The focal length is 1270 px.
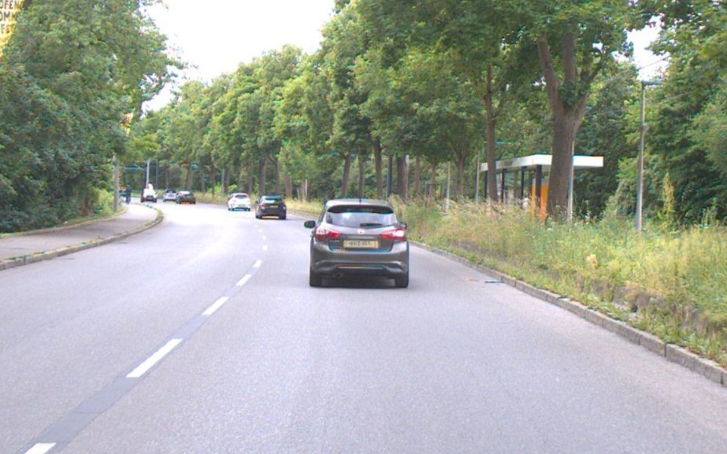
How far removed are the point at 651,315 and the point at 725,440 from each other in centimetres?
606

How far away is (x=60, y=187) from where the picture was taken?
4859cm

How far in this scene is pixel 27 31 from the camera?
4186 centimetres

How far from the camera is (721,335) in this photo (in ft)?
39.8

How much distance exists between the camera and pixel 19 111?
40072 mm

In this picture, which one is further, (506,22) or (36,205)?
(36,205)

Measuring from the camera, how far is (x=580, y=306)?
1766 cm

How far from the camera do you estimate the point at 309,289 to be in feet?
71.0

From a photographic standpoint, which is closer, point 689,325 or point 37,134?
point 689,325

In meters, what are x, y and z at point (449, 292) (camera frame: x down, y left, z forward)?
(1.05, -1.45, 21.42)

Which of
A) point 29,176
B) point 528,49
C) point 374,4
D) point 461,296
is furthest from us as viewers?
point 29,176

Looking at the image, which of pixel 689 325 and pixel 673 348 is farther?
pixel 689 325

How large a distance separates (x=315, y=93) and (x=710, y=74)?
211 ft

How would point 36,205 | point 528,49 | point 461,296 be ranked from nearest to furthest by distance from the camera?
point 461,296
point 528,49
point 36,205

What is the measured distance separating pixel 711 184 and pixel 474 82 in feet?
97.5

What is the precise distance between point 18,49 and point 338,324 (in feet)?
92.8

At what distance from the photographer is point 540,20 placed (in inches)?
1024

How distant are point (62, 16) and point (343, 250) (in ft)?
80.6

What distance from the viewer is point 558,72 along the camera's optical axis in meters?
34.7

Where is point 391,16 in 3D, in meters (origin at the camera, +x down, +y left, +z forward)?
(-4.27, -0.60, 26.91)

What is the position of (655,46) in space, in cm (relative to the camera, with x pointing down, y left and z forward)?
(-184, -311, 1340)

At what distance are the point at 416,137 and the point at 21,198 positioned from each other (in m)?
13.6

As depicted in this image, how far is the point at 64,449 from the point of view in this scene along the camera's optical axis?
26.2ft
